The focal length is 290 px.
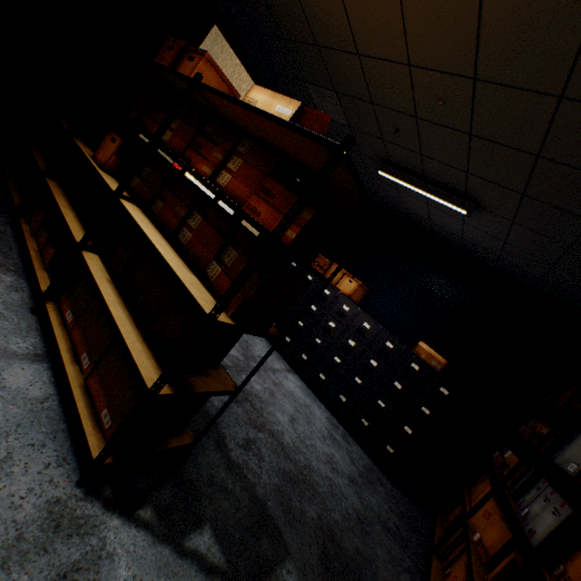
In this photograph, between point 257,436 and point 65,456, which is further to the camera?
point 257,436

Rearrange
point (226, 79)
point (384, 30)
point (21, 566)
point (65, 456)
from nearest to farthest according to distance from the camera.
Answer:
point (21, 566) < point (65, 456) < point (384, 30) < point (226, 79)

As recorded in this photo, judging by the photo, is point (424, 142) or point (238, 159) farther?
point (424, 142)

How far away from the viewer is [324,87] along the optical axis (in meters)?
3.15

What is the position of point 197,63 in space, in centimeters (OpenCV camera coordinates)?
(-68, -166, 212)

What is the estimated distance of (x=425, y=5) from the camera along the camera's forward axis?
1691 millimetres

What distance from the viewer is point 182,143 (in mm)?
2082

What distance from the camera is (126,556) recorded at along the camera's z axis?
1.17m

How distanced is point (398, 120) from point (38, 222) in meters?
3.30

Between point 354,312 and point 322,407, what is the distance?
1.36 meters

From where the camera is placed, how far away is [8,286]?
194cm

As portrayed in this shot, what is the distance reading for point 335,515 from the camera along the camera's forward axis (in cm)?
224

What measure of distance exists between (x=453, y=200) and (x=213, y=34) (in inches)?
142

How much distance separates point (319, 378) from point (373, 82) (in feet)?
11.4

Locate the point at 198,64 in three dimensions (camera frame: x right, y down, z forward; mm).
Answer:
(-669, -1638, 2109)

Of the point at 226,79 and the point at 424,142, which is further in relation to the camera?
the point at 424,142

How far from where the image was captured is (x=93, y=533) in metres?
1.16

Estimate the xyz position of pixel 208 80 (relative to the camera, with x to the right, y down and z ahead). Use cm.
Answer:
(-62, -159, 220)

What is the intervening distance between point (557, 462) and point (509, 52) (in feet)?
8.41

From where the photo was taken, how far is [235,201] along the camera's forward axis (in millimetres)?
1686

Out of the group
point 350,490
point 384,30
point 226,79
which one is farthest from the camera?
point 350,490

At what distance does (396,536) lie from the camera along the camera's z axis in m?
2.55

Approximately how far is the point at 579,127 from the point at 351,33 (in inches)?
66.4
